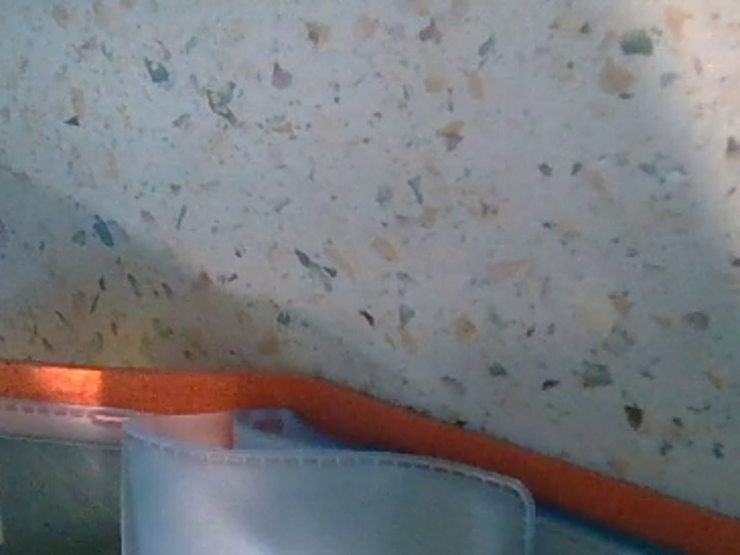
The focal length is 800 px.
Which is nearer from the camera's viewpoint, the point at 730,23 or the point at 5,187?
the point at 730,23

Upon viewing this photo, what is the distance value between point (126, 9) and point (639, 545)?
92mm

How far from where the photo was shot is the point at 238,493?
0.093 meters

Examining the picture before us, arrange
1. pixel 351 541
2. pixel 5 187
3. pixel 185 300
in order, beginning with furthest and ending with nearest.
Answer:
pixel 5 187, pixel 185 300, pixel 351 541

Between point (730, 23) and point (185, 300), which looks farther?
point (185, 300)

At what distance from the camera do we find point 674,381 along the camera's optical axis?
7.4 cm

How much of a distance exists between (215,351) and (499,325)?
0.149ft

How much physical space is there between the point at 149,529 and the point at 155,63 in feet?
0.195

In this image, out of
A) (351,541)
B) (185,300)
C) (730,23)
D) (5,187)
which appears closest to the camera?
(730,23)

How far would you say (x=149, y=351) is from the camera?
0.122 metres

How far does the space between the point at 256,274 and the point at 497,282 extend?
3.5 centimetres

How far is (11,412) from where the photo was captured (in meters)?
0.103

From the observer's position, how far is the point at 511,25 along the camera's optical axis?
0.258ft

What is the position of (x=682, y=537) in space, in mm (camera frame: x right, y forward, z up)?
(31, 75, -26)

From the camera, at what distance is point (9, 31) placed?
12.6 centimetres

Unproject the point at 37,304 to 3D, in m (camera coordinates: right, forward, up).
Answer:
(-0.054, 0.137, -0.005)

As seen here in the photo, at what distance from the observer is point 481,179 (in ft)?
0.274

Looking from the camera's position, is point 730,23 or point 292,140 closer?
point 730,23

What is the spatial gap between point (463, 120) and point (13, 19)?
0.252ft

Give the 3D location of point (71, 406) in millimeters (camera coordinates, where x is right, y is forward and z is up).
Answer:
(-37, 102, -16)

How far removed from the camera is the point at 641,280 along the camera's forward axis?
2.94 inches

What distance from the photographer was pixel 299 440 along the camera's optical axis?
99 mm
